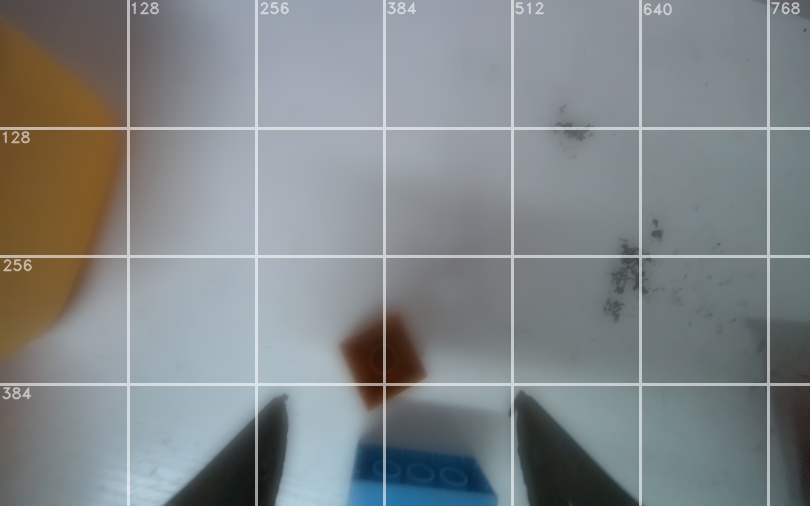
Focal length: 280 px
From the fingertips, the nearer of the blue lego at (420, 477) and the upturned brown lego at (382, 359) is the upturned brown lego.
